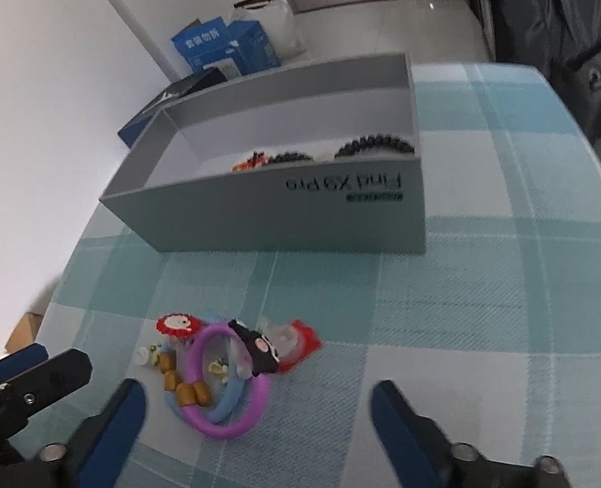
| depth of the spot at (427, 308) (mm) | 142 |
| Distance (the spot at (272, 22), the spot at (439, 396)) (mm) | 1573 |
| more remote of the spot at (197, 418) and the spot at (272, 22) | spot at (272, 22) |
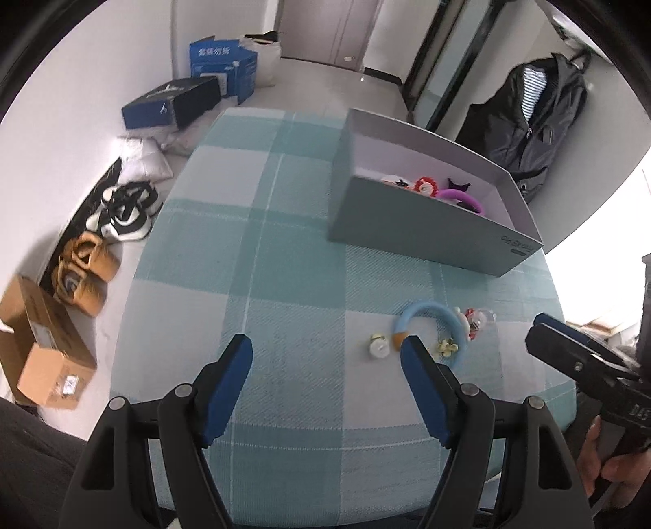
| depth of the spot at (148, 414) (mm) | 59 |
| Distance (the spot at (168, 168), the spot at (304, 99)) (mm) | 897 |
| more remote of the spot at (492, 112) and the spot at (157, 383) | spot at (492, 112) |
